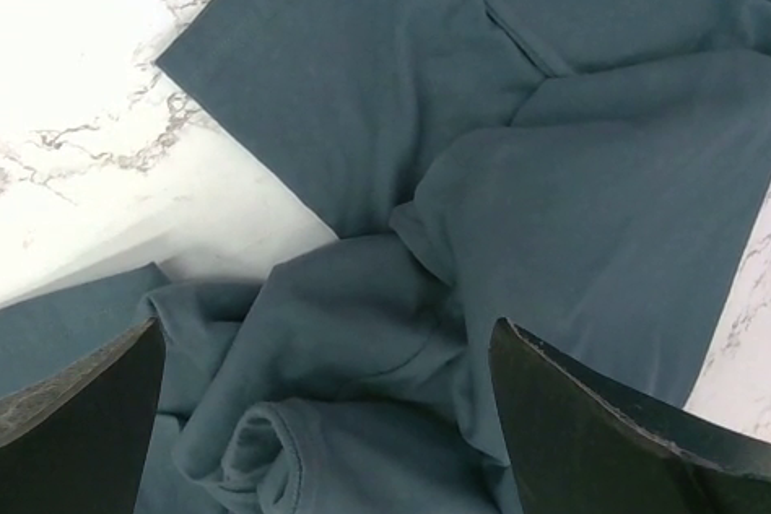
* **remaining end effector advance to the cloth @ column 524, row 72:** 17 cm
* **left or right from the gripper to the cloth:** Right
